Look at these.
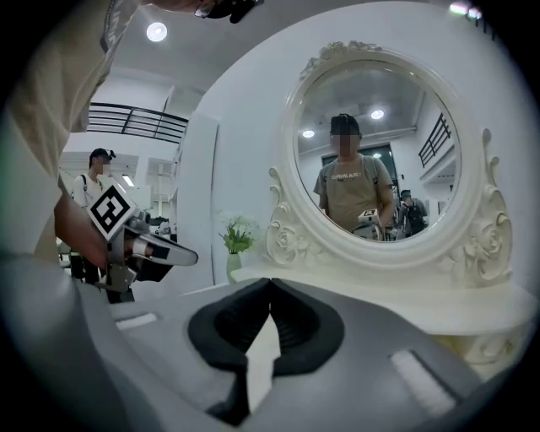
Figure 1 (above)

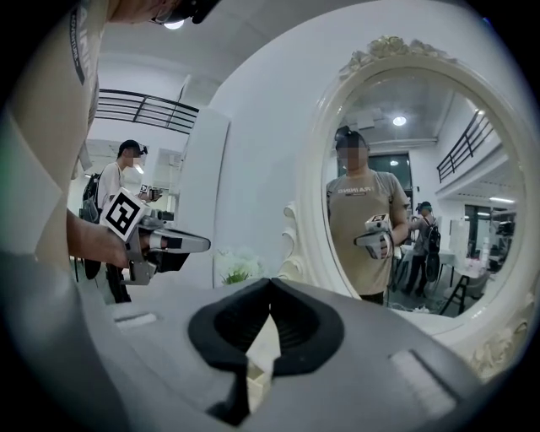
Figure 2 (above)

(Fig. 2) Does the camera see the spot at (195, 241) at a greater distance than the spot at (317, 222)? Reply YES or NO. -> NO
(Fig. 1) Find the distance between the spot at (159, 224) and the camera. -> 160.9 centimetres
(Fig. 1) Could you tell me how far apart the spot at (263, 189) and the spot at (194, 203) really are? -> 61.6 centimetres
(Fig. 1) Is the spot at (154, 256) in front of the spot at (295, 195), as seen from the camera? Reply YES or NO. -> YES
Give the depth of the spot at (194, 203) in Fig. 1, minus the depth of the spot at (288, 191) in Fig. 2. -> 45.8 centimetres
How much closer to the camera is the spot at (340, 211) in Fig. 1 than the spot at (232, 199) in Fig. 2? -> 38.0 centimetres
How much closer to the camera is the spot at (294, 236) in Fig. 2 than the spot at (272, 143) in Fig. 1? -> 19.6 centimetres
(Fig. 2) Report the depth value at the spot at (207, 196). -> 81.9 centimetres
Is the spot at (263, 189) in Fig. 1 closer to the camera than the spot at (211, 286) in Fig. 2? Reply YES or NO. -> YES
